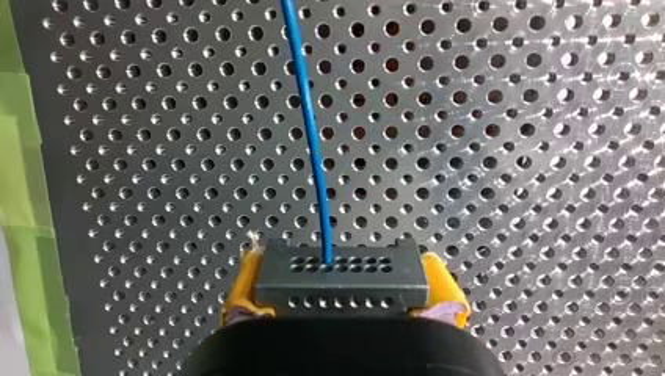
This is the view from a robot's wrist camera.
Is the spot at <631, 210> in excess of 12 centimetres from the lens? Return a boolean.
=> true
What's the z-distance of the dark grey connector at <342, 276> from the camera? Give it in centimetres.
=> 10.9
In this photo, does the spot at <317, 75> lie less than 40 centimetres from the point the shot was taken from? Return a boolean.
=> true
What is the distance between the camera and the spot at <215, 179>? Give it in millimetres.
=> 315
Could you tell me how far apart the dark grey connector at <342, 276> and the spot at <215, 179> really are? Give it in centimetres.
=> 22.4
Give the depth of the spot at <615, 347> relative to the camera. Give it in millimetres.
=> 326
